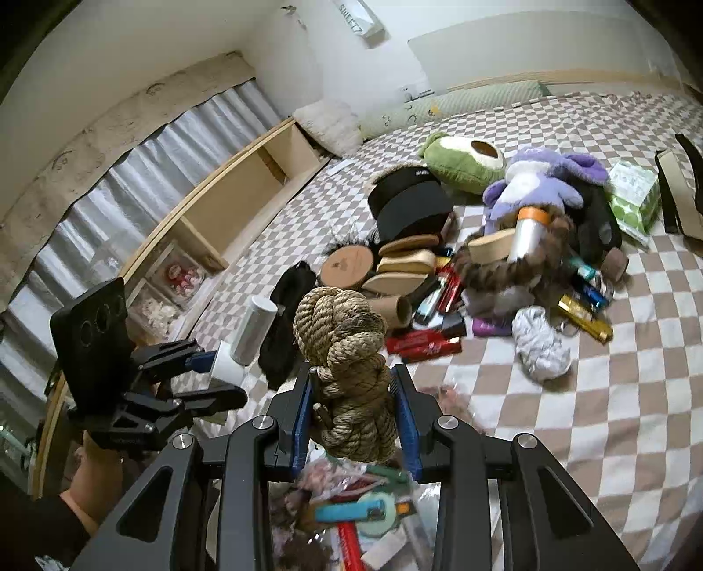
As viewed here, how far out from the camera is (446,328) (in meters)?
0.32

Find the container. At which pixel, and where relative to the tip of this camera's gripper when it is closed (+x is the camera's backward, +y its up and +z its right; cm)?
[352, 518], offset (-7.5, -17.6, -0.3)

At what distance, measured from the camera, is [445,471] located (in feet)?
0.21

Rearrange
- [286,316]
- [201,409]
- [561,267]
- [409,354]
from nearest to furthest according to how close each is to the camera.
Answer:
[201,409], [561,267], [409,354], [286,316]

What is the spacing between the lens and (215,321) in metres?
0.69

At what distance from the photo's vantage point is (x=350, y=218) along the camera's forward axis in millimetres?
723

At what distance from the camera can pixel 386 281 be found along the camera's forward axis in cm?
40.4

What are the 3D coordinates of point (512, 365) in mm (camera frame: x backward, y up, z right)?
(-258, -70, 174)

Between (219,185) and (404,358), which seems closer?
(404,358)

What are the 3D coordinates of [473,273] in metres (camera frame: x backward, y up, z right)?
(-0.286, 0.032, 0.135)

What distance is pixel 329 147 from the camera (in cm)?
112.8

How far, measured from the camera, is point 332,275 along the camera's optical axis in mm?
463

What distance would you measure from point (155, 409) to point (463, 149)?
0.59m

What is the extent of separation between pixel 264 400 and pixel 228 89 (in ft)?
5.11

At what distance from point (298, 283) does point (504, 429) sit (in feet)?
1.28

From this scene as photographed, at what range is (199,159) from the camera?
100.1 cm

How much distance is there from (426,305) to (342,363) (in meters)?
0.28

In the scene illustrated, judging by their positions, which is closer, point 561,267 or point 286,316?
point 561,267
